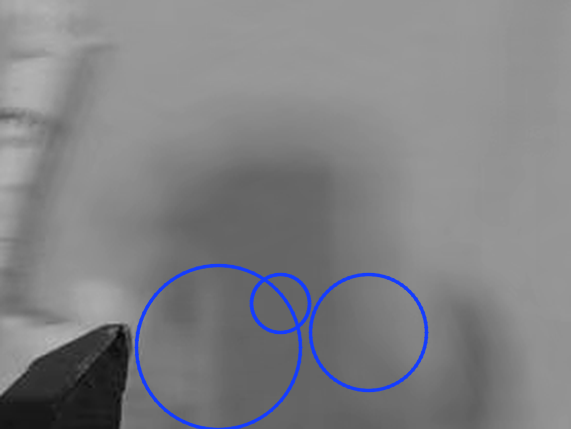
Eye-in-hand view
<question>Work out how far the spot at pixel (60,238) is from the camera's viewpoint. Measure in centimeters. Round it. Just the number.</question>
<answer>24</answer>
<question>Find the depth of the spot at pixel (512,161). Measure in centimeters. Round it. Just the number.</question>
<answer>25</answer>
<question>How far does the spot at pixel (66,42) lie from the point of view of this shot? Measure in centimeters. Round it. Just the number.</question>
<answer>25</answer>
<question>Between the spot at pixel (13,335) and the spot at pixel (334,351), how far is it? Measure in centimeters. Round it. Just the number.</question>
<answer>9</answer>
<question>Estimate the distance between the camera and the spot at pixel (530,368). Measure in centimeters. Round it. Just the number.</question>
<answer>23</answer>
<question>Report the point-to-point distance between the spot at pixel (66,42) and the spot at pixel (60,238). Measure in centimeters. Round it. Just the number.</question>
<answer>6</answer>
